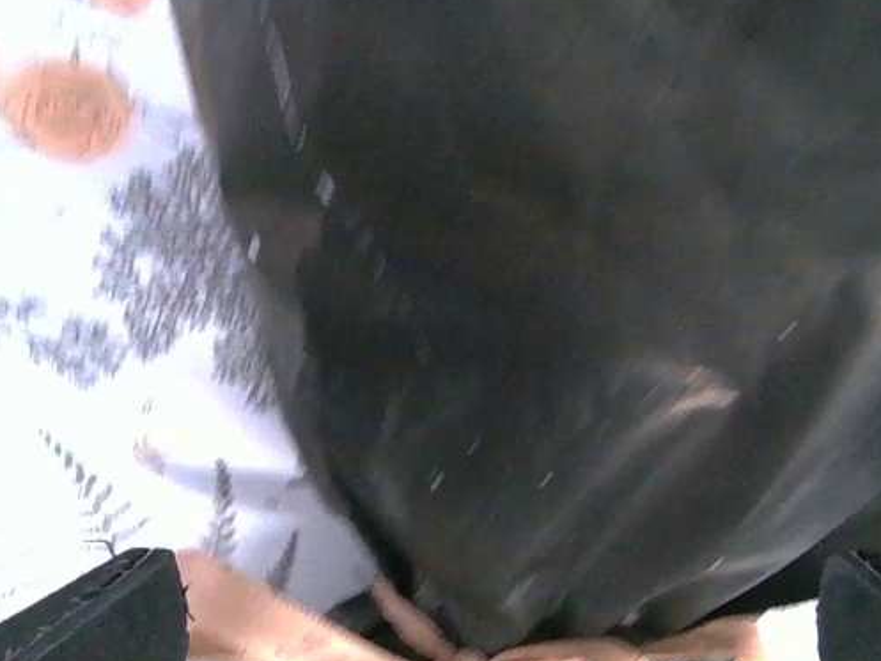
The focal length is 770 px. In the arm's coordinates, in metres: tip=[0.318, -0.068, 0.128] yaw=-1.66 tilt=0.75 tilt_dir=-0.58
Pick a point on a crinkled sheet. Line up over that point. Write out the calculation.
Crinkled sheet: at (4, 385)
Spot straight below the gripper: (322, 528)
Error right in the image ≈ -0.079 m
Error up in the image ≈ 0.036 m
Image right, in the arm's axes = (cos(yaw), sin(yaw)) = (cos(-1.66), sin(-1.66)) = (-0.089, -0.996)
Image up, in the arm's axes = (-sin(yaw), cos(yaw)) = (0.996, -0.089)
Move = error right * image right + error up * image up = -0.079 * (-0.089, -0.996) + 0.036 * (0.996, -0.089) = (0.043, 0.075) m
Target = tip + move = (0.318, -0.068) + (0.043, 0.075) = (0.361, 0.007) m
Distance to move = sqrt(0.043^2 + 0.075^2) = 0.086 m
Lined up to begin with (within 0.02 m)? 0.086 >= 0.02, so no
